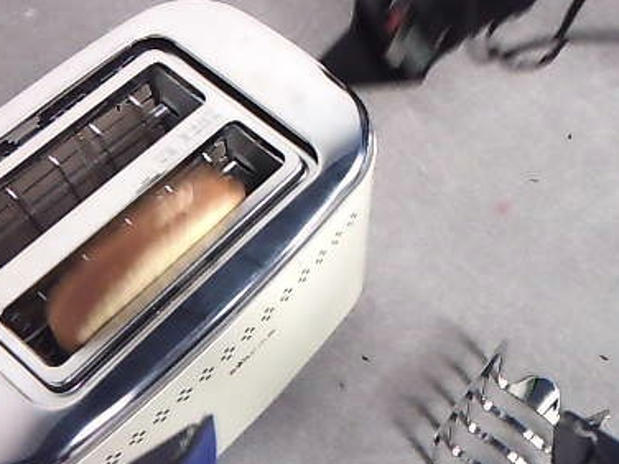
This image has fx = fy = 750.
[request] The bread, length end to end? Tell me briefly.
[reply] Looks like 10.1 centimeters.
